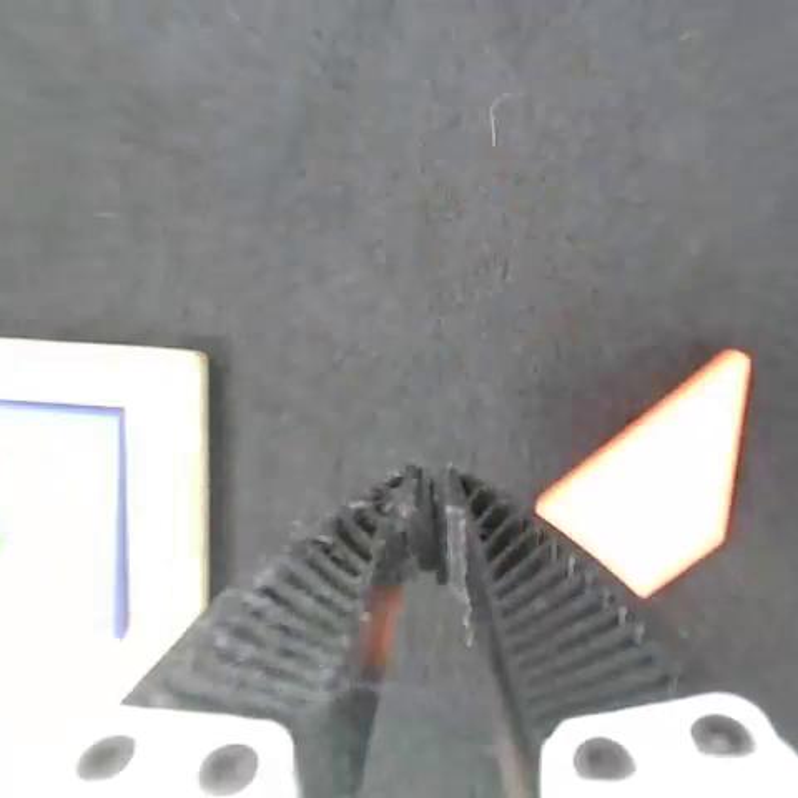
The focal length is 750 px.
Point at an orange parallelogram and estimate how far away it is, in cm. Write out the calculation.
Location: (659, 482)
Opposite edges: (633, 422), (724, 537)
Size in pixels = √((724 − 633)² + (537 − 422)²) = 147 px
True size ≈ 3.1 cm
Distance = focal length × true size / size in pixels = 750 × 3.1 / 147 = 15.8 cm
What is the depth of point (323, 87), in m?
0.14
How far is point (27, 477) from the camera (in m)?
0.15
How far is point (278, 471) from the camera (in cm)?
15.7
